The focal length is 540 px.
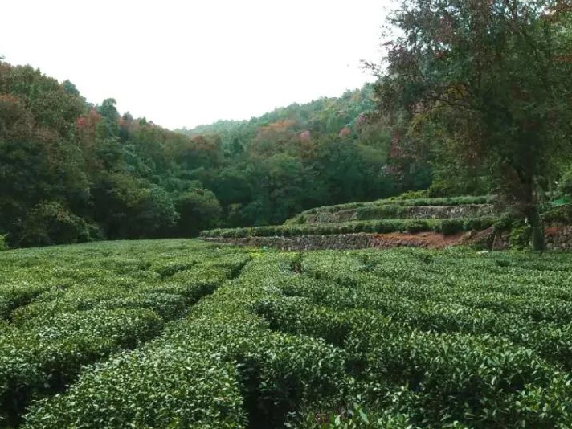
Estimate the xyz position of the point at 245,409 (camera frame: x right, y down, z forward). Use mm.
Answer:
(-328, 1602, 4515)

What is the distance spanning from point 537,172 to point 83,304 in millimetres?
13273

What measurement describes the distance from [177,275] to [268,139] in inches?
2338

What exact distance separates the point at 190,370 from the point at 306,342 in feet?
3.59

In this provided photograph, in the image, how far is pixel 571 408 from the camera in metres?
3.05

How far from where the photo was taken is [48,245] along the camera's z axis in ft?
121

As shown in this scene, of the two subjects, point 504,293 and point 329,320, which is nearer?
point 329,320

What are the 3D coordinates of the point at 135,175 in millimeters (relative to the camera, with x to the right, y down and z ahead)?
(-14345, -3755, 52754)

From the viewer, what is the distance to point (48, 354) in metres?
4.74

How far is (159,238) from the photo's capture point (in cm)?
4894

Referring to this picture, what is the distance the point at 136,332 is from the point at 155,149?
184ft

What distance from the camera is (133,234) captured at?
156ft

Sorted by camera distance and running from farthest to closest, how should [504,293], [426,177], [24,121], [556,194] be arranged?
[426,177] → [24,121] → [556,194] → [504,293]

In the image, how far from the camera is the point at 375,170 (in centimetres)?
5393

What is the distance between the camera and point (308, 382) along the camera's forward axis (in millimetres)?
4289

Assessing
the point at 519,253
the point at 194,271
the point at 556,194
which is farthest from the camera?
the point at 556,194

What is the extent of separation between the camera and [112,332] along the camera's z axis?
5.77 m

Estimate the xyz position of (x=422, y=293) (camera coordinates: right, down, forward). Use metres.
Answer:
(2.00, 1.15, 7.83)

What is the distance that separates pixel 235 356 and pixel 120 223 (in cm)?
4462

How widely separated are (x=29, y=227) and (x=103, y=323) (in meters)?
33.8

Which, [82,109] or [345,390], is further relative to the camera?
[82,109]

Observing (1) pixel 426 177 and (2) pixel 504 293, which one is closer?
(2) pixel 504 293

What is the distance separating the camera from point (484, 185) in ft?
55.9
